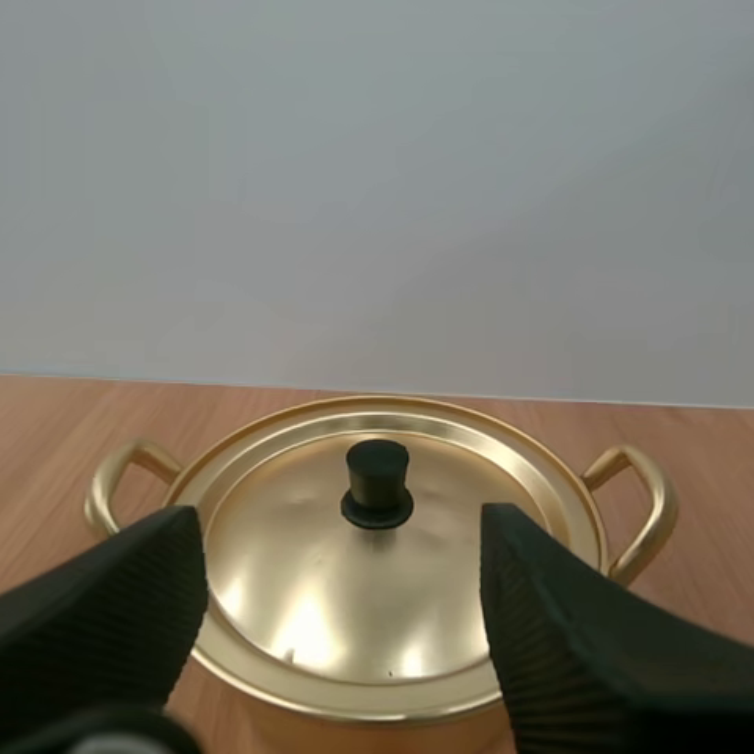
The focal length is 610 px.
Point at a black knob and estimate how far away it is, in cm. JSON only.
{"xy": [376, 501], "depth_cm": 21.7}
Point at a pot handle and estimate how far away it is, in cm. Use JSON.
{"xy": [621, 456], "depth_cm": 25.0}
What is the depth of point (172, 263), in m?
0.411
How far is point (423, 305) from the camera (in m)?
0.422
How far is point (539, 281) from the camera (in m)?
0.411
